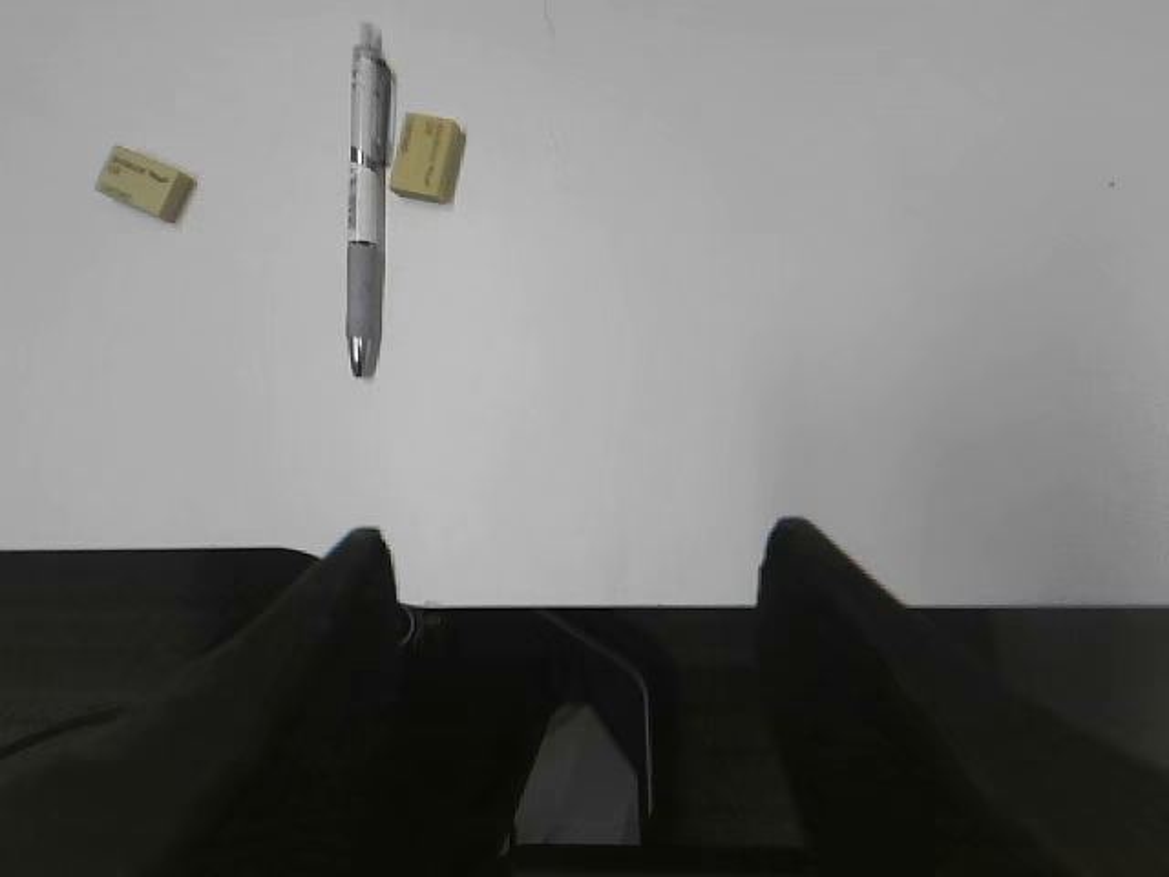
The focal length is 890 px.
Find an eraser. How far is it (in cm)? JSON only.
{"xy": [136, 178], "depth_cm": 36.3}
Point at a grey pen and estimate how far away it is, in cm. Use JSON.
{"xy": [371, 72], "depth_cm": 36.0}
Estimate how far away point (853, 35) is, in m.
0.35
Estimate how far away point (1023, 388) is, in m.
0.33
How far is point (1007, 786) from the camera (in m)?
0.07
